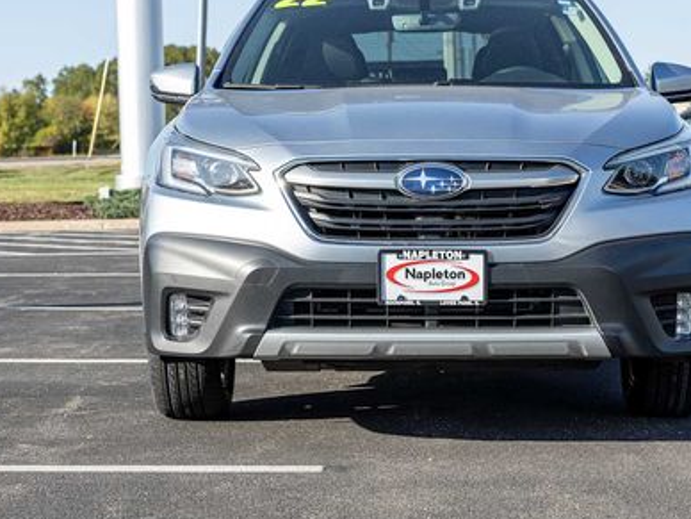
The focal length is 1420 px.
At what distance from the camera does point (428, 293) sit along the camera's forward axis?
15.7ft

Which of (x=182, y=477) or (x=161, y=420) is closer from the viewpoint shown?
(x=182, y=477)

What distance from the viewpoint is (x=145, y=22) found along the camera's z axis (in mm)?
22602

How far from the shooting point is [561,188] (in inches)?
192

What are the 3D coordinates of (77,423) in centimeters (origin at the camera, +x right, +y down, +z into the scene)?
(-105, 64, 565)

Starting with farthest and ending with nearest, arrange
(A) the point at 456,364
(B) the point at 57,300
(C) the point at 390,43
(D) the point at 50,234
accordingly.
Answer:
(D) the point at 50,234, (B) the point at 57,300, (C) the point at 390,43, (A) the point at 456,364

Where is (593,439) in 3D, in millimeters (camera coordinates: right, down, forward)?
(906, 656, 5171)

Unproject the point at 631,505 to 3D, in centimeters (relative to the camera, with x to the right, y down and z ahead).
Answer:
(85, 73, 423)

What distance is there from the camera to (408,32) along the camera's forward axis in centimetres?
640

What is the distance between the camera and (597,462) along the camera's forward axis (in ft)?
15.7

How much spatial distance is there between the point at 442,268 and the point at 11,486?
5.14 feet

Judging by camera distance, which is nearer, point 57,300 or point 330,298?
point 330,298

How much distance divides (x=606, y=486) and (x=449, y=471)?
0.54m

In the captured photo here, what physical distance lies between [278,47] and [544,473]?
2552 mm

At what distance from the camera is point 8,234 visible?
17897mm

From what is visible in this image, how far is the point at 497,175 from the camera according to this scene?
191 inches

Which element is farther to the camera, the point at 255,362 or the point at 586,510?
the point at 255,362

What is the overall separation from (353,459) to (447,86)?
1.74 meters

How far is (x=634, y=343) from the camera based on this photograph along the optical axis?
16.0ft

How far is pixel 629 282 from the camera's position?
4.83 metres

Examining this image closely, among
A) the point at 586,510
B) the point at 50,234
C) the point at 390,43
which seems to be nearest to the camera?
the point at 586,510

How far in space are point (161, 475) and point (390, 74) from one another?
2240 mm

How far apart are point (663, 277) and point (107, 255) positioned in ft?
31.8
